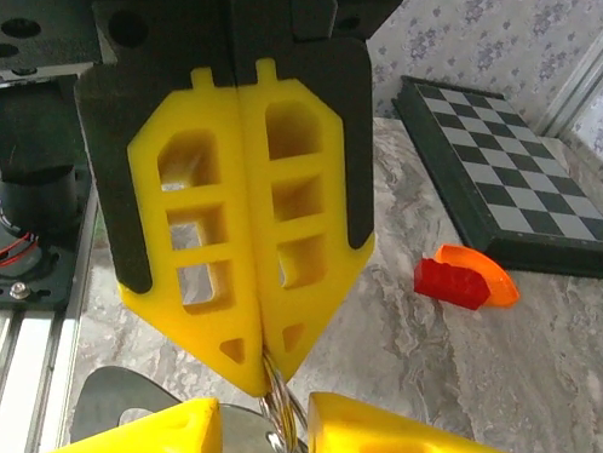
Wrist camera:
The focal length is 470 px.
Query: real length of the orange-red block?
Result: about 10.5 centimetres
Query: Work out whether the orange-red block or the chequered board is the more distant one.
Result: the chequered board
